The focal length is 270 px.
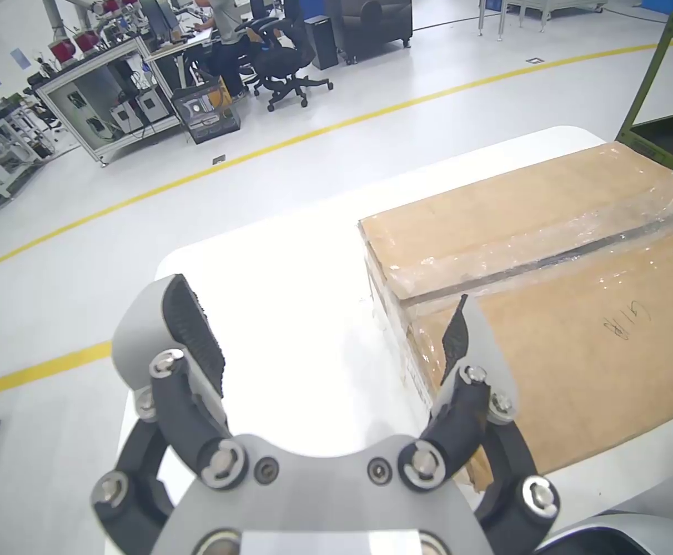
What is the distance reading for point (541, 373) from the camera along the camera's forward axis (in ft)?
0.559

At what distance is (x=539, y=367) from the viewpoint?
0.172 m

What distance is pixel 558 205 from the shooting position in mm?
248

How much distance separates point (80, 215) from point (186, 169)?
3.377ft

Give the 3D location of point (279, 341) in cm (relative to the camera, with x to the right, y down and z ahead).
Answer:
(-8.8, 9.8, 40.3)

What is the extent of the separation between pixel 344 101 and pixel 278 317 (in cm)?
259.0

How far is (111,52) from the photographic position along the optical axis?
2098mm

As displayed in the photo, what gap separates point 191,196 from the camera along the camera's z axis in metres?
1.928

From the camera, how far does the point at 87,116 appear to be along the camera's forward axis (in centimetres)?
239.7

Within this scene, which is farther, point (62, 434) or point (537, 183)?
point (62, 434)

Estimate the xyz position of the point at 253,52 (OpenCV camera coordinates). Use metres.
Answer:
(-0.859, -2.341, 2.654)

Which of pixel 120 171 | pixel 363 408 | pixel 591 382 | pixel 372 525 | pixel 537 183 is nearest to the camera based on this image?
pixel 372 525

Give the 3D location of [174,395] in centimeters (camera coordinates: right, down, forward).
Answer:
(-4.5, 3.3, 7.0)

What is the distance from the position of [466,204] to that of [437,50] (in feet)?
11.603

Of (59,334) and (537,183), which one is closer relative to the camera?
(537,183)

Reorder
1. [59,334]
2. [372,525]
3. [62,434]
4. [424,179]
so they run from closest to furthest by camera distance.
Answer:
[372,525], [424,179], [62,434], [59,334]

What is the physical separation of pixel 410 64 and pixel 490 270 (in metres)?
3.314

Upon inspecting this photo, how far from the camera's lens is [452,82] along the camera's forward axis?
7.364ft

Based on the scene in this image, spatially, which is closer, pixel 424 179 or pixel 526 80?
pixel 424 179

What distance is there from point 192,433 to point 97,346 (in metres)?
1.693

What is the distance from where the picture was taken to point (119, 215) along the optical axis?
1970 mm

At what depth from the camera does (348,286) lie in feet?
1.444

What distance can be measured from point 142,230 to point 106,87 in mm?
1974
